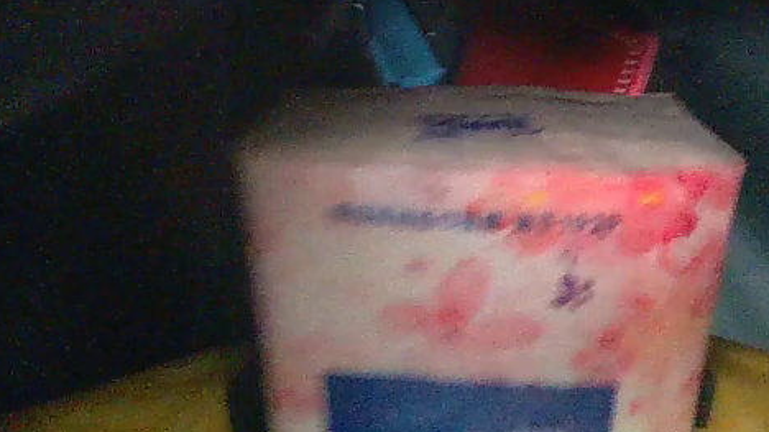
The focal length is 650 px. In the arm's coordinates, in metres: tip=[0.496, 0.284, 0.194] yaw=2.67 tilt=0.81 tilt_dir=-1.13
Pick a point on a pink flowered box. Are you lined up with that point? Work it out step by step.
Pink flowered box: at (487, 257)
Where the gripper would land if lowered vertically: (467, 371)
Error right in the image ≈ 0.019 m
Error up in the image ≈ 0.022 m
Image right, in the arm's axes = (cos(yaw), sin(yaw)) = (cos(2.67), sin(2.67)) = (-0.891, 0.454)
Image up, in the arm's axes = (-sin(yaw), cos(yaw)) = (-0.454, -0.891)
Move = error right × image right + error up × image up = 0.019 × (-0.891, 0.454) + 0.022 × (-0.454, -0.891) = (-0.027, -0.011) m
New position = tip + move = (0.496, 0.284) + (-0.027, -0.011) = (0.469, 0.273) m
Distance to move = √((-0.027)² + (-0.011)²) = 0.029 m
Lined up (within 0.02 m)? 0.029 ≥ 0.02, so no
